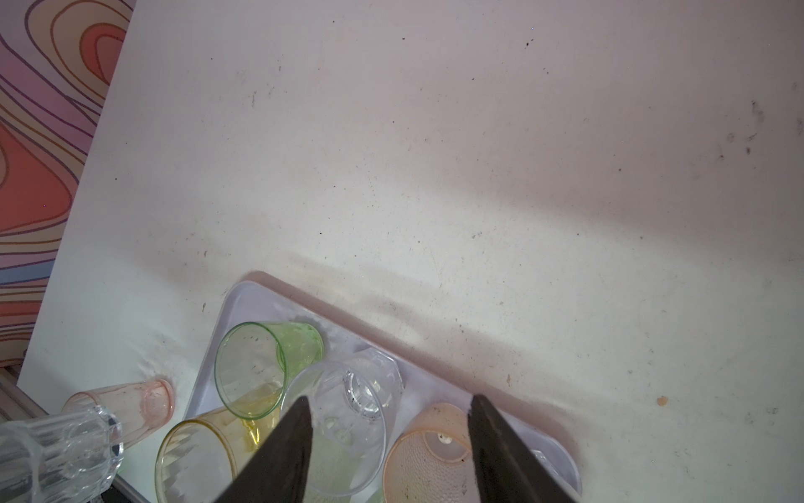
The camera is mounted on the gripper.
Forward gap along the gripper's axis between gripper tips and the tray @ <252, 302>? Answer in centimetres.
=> 21.1 cm
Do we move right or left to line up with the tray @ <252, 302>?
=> Left
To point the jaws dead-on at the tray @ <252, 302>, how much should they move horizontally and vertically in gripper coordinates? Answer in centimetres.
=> Left: 16.4 cm, down: 11.3 cm
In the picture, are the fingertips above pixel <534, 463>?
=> Yes
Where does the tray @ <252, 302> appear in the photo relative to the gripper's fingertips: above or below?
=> Above
